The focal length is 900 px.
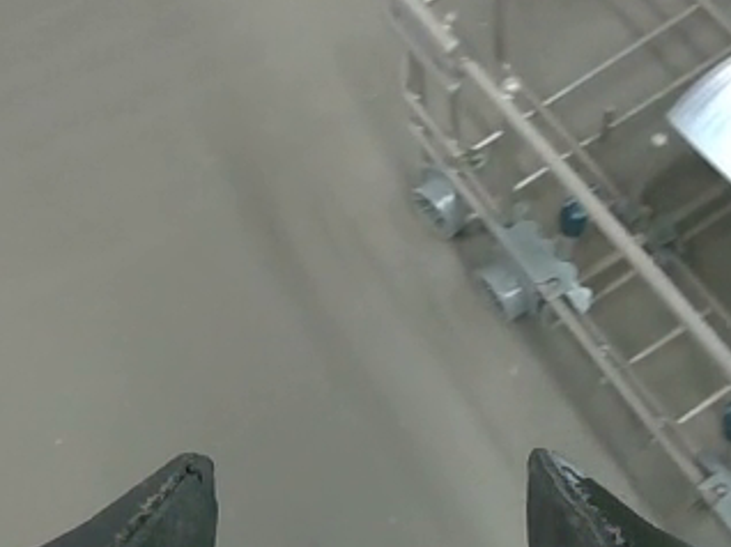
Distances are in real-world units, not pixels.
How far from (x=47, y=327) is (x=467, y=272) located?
19.5 cm

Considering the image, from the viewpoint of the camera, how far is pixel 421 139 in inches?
14.46

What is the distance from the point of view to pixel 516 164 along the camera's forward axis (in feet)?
1.364

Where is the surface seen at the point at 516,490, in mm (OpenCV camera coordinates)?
(61, 89, 359)

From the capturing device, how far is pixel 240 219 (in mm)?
424

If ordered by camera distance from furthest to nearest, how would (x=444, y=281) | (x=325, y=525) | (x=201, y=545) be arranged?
(x=444, y=281) → (x=325, y=525) → (x=201, y=545)

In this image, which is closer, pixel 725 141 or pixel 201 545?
pixel 201 545

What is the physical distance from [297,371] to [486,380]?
82 millimetres

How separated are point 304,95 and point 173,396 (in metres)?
0.160

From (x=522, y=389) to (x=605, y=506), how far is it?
0.872ft

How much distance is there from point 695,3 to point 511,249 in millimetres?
193

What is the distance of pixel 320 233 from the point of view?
41.6 cm

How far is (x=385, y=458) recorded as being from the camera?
0.371 meters

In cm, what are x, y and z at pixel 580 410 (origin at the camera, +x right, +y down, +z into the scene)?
(8.9, 5.7, 37.0)

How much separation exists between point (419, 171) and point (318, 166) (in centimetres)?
4.8

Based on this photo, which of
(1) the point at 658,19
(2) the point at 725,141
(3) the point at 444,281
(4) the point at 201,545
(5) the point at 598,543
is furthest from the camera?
(1) the point at 658,19

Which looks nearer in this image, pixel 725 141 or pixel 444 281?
pixel 725 141

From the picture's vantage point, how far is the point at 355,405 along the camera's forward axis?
38.2cm

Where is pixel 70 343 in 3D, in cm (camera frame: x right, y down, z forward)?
(-13.5, 3.3, 40.9)

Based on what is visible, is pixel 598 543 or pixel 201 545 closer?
pixel 598 543

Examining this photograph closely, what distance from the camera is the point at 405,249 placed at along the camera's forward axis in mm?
408

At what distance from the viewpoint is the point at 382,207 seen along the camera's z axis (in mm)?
417

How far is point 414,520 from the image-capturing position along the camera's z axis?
1.179 feet
